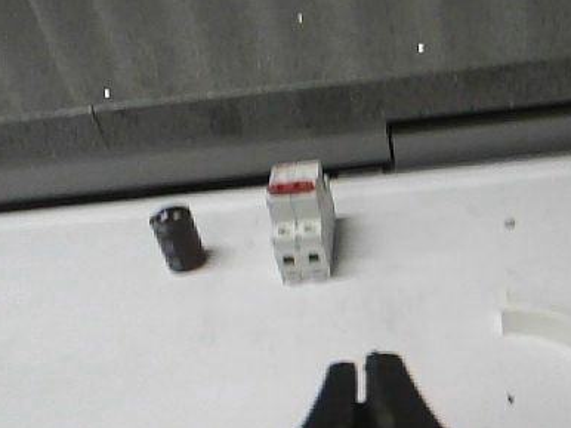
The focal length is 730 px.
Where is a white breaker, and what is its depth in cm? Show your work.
Pixel: (298, 188)
Edge pixels: (295, 162), (309, 279)
Size in the image = √((309 - 295)² + (279 - 162)²) = 118 px
True size ≈ 8.3 cm
Distance from the camera = focal length · true size / size in the image = 730 · 8.3 / 118 = 51.3 cm
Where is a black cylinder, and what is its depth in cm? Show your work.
Pixel: (173, 224)
Edge pixels: (165, 207), (192, 268)
Size in the image = √((192 - 165)² + (268 - 207)²) = 67 px
True size ≈ 4.9 cm
Distance from the camera = focal length · true size / size in the image = 730 · 4.9 / 67 = 53.4 cm
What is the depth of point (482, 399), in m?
0.408
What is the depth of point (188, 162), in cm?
62.0
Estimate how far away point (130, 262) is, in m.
0.564
